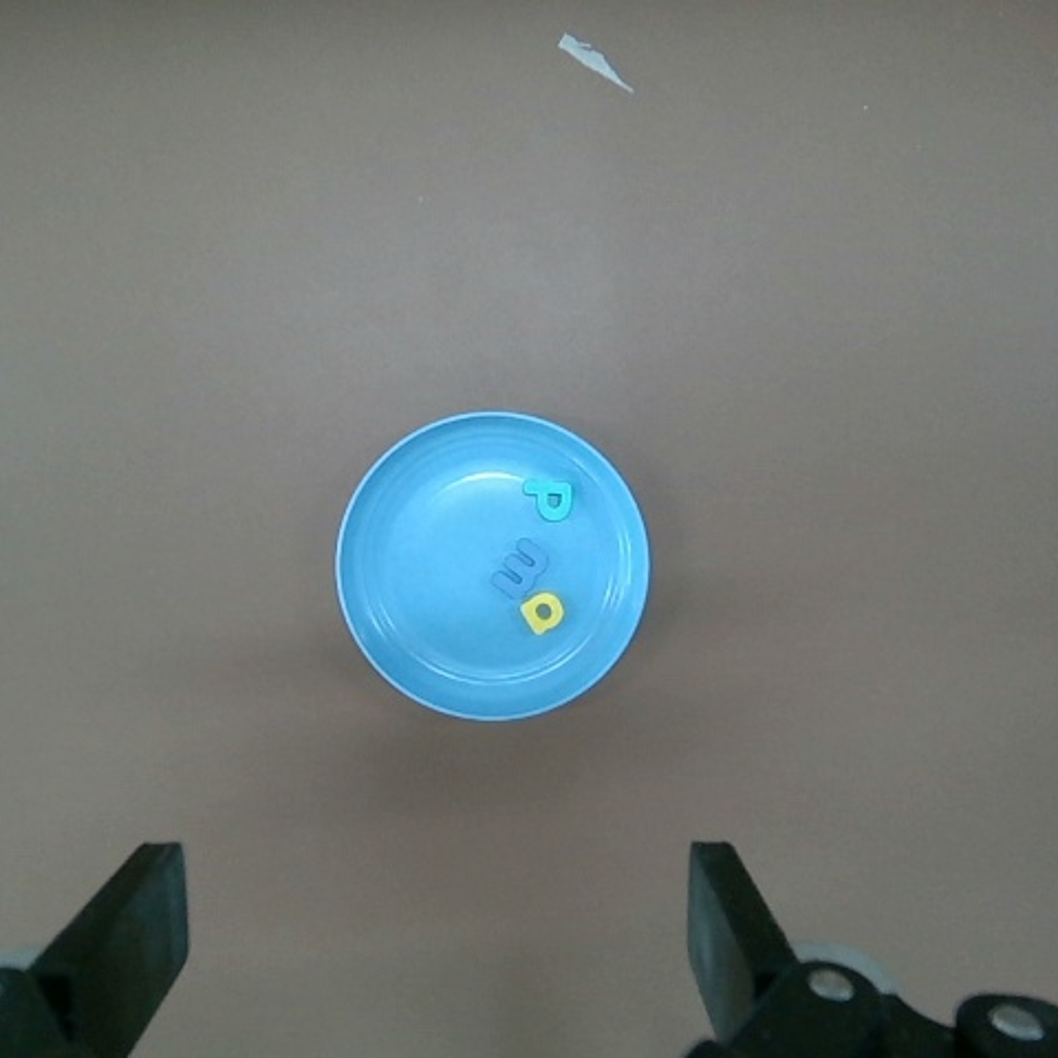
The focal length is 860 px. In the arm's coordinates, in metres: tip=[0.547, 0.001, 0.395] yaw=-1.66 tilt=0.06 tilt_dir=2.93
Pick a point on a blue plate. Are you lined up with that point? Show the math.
Blue plate: pixel (494, 541)
Going straight down, the gripper lands at: (482, 545)
Error right in the picture ≈ 0.008 m
Error up in the picture ≈ 0.003 m
Picture right, in the arm's axes = (cos(yaw), sin(yaw)) = (cos(-1.66), sin(-1.66)) = (-0.089, -0.996)
Picture up, in the arm's axes = (-sin(yaw), cos(yaw)) = (0.996, -0.089)
Move = error right × picture right + error up × picture up = 0.008 × (-0.089, -0.996) + 0.003 × (0.996, -0.089) = (0.002, -0.008) m
New position = tip + move = (0.547, 0.001) + (0.002, -0.008) = (0.549, -0.007) m
Length of the move = √(0.002² + (-0.008)²) = 0.008 m
Lined up (within 0.02 m)? 0.008 < 0.02, so yes
